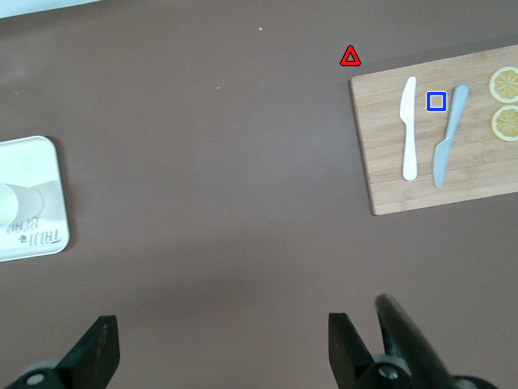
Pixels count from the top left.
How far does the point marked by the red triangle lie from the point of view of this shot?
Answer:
62.0 cm
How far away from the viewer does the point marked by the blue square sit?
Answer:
60.2 cm
